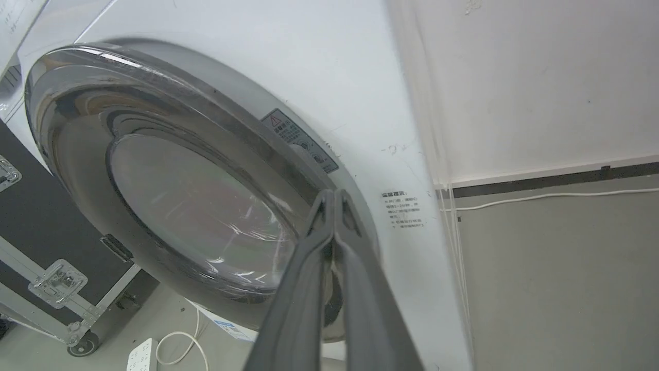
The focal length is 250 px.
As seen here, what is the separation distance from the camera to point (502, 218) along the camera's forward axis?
69.6 centimetres

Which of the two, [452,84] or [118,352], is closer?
[452,84]

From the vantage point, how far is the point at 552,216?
0.638m

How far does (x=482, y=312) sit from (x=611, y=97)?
1.865ft

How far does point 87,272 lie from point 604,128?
163.7 cm

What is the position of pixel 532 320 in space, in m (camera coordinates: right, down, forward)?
(0.400, 0.240, 0.492)

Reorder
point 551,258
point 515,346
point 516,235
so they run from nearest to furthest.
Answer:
1. point 515,346
2. point 551,258
3. point 516,235

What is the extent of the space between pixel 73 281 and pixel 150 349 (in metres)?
0.371

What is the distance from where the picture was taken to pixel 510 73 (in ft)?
1.899

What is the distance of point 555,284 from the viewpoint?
521mm

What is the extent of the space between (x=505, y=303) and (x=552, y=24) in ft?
1.942

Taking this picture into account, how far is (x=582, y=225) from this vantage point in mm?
586

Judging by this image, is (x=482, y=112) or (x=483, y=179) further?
(x=483, y=179)

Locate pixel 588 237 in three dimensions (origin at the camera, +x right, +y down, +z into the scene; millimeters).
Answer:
(589, 84, 560)

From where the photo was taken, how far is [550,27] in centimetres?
50.7

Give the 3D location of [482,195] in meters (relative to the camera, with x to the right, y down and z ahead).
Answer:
(0.461, -0.019, 0.775)

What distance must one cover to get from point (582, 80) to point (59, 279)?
63.27 inches

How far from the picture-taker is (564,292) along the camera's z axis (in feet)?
1.651

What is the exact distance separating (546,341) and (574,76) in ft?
1.862

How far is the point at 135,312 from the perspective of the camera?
1070 millimetres

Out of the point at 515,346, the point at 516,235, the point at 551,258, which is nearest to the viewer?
the point at 515,346

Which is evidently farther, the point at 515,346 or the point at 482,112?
the point at 482,112

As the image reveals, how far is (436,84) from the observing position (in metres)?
0.635
